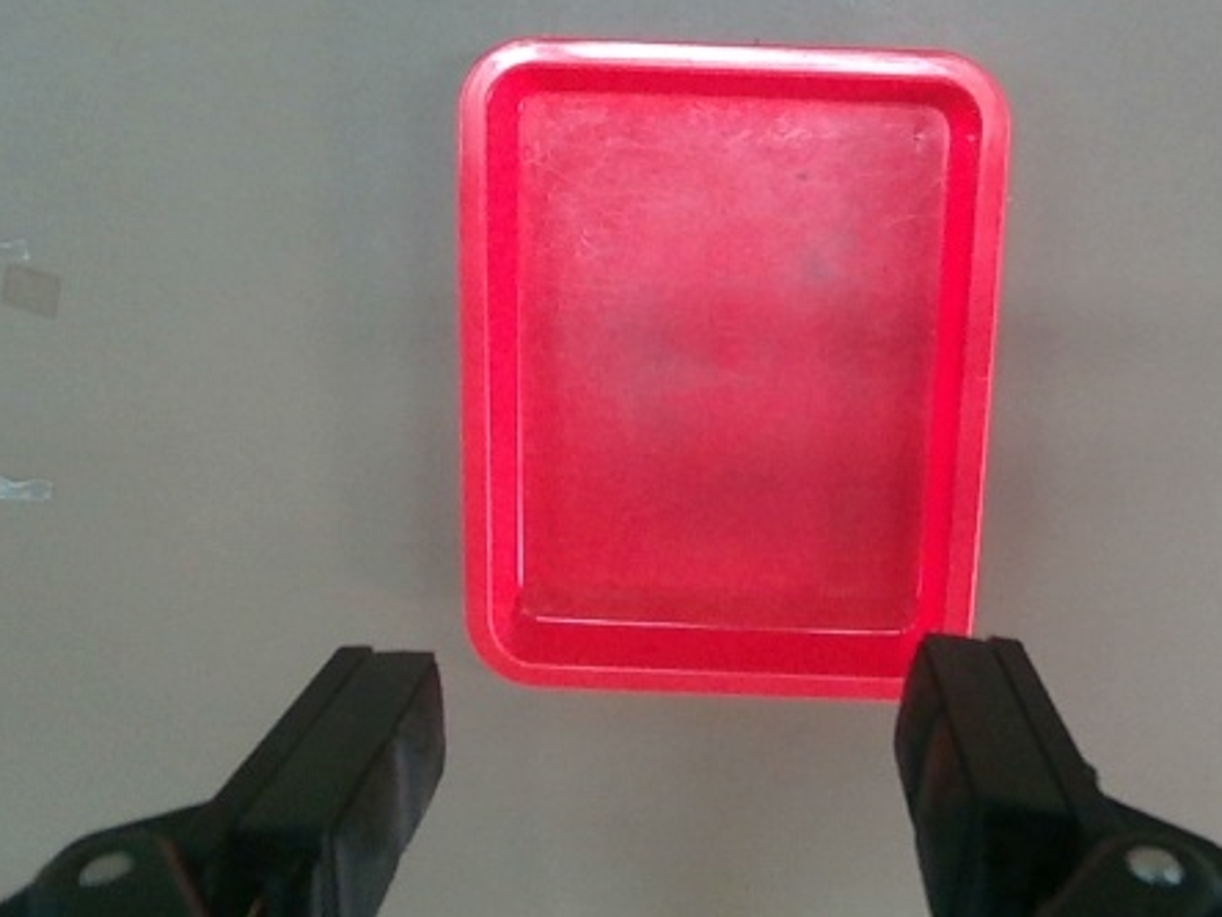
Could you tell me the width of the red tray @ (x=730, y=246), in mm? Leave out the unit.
265

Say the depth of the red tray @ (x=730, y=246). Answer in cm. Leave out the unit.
55.1

